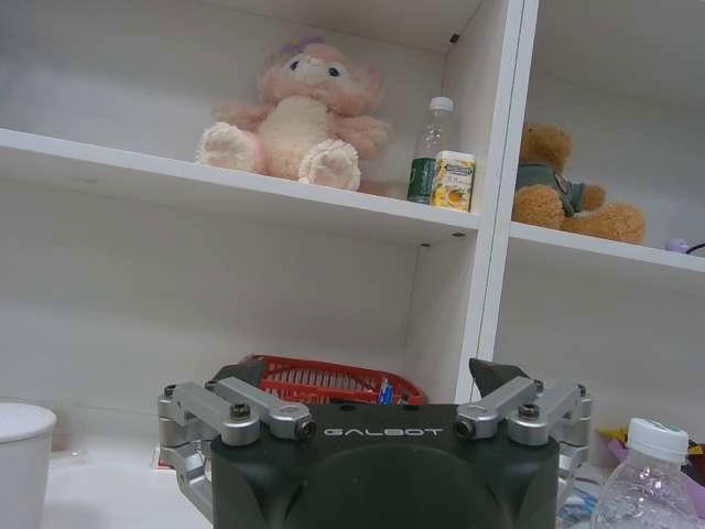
Looking through the camera, the spot at pixel (121, 482) is about 45.8 cm away.
The spot at pixel (175, 114) has a depth from the camera of 69.2 cm.
Between the spot at pixel (306, 123) and the spot at pixel (674, 305), the more distant from the lens is the spot at pixel (674, 305).
The distance between the camera and the spot at pixel (381, 194) comes out to 66.6 cm.
From the viewpoint of this photo, the spot at pixel (32, 95) is 66.7 cm away.
The depth of the spot at pixel (290, 241) is 70.6 cm.
